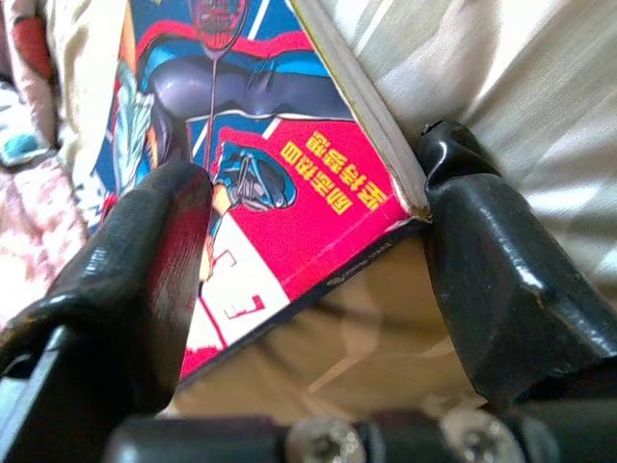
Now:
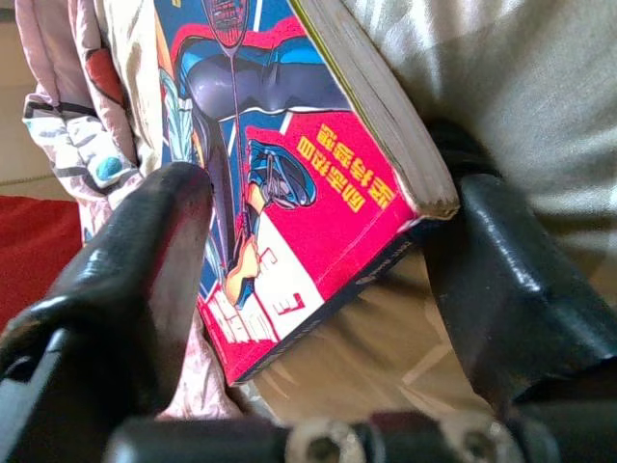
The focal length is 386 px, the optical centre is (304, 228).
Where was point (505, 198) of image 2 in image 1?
on the gripper
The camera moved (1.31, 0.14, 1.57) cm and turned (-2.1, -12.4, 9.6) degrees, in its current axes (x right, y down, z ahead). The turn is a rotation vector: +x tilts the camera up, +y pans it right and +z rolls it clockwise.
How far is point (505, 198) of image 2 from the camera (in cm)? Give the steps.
Same point in image 1: it moves with the camera, so can't triangulate
Depth by eye ~ 6.7 cm
